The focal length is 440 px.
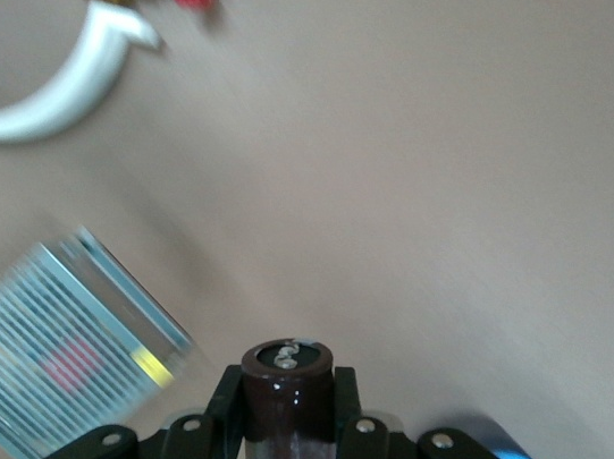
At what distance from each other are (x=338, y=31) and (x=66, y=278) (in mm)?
210

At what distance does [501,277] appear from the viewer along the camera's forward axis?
0.285 meters

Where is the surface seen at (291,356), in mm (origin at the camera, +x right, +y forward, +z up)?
(-5, 142, -41)

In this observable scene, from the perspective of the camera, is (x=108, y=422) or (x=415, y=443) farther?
(x=108, y=422)

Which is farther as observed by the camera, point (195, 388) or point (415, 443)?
point (195, 388)

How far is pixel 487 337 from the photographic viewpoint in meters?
0.292

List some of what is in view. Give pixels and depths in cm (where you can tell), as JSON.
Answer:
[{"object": "white ring", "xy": [47, 94]}, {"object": "mesh box", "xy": [58, 355]}, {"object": "dark brown electrolytic capacitor", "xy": [287, 400], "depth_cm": 12.7}]

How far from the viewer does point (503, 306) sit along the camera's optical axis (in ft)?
0.947

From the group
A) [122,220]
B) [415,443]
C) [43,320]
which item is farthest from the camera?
[122,220]

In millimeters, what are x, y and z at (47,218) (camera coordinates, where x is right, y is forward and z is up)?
(-163, 277, 7)

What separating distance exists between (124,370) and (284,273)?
0.109m

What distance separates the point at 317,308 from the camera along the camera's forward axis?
288 mm

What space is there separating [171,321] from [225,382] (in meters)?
0.152

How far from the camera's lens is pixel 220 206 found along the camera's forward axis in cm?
27.7

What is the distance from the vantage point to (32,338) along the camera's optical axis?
0.252 metres

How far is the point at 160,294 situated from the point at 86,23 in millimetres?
168

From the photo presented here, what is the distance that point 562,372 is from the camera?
29.6 cm

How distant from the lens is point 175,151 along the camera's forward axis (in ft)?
0.892
